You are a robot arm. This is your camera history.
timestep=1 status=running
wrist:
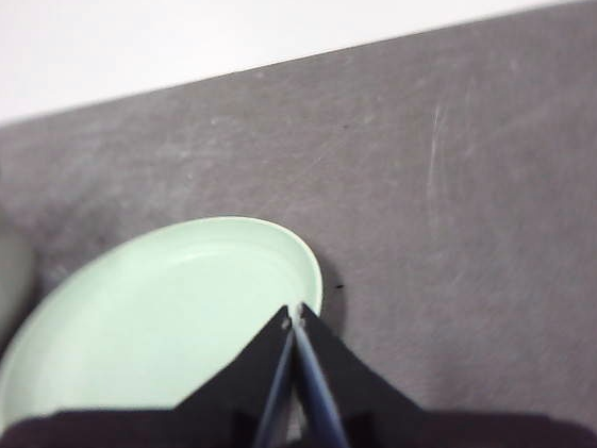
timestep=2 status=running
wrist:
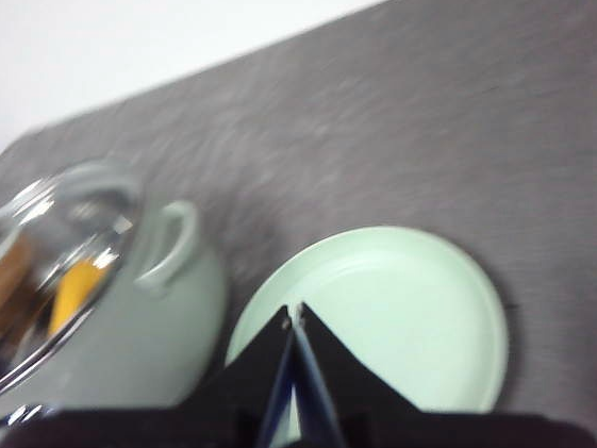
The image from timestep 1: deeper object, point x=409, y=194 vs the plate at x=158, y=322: Point x=409, y=194
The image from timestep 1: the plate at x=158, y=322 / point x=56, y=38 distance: 661 mm
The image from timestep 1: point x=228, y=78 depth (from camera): 769 mm
